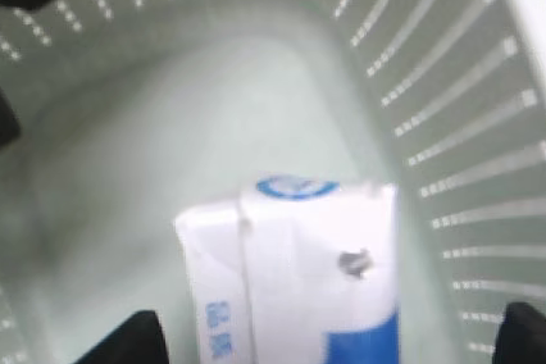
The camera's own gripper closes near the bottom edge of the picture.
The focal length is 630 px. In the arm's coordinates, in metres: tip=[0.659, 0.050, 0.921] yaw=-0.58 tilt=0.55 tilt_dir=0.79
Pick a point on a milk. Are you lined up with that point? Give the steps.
Milk: pixel (295, 331)
Spot straight below the gripper: (336, 361)
Gap right in the image: about -0.009 m
Gap up in the image: about 0.006 m
Image right, in the arm's axes = (cos(yaw), sin(yaw)) = (cos(-0.58), sin(-0.58)) = (0.836, -0.548)
Image up, in the arm's axes = (-sin(yaw), cos(yaw)) = (0.548, 0.836)
Move = gap right * image right + gap up * image up = -0.009 * (0.836, -0.548) + 0.006 * (0.548, 0.836) = (-0.004, 0.010) m
New position = tip + move = (0.659, 0.050) + (-0.004, 0.010) = (0.655, 0.060) m
Length of the move = sqrt((-0.004)^2 + 0.010^2) = 0.011 m
Lined up (within 0.02 m)? 0.011 < 0.02, so yes
